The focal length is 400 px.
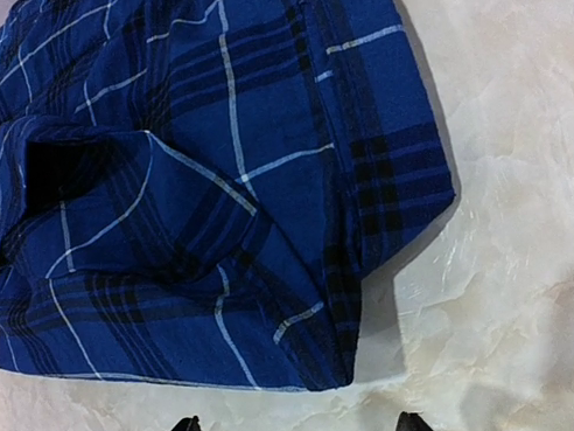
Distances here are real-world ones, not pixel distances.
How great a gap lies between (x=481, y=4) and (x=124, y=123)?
22.3cm

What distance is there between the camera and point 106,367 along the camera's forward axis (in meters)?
0.205

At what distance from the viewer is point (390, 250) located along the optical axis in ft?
0.464

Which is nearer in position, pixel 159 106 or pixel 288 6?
pixel 288 6

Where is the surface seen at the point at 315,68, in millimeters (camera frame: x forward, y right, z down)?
(167, 12, -65)

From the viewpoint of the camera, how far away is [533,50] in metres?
0.142

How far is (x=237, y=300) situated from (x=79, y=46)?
10.79 inches

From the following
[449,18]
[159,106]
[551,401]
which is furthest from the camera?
[159,106]

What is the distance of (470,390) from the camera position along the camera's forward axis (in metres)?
0.137

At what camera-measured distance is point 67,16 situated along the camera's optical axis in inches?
11.88

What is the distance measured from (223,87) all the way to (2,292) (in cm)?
24.9

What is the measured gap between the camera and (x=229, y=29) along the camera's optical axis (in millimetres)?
193

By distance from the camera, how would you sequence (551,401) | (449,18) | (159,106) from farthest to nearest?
(159,106) → (449,18) → (551,401)

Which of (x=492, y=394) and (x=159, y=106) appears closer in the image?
(x=492, y=394)

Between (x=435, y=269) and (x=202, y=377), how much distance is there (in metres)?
0.110

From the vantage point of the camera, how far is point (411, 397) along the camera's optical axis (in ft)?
0.483

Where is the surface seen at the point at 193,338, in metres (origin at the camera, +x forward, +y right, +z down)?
(0.156, -0.039, 0.050)

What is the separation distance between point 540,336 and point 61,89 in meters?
0.371

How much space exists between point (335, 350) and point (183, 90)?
148mm

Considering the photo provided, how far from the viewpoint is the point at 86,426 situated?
0.786ft

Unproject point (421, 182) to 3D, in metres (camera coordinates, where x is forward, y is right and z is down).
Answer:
(0.141, 0.050, -0.012)

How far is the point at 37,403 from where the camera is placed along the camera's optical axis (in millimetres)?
276
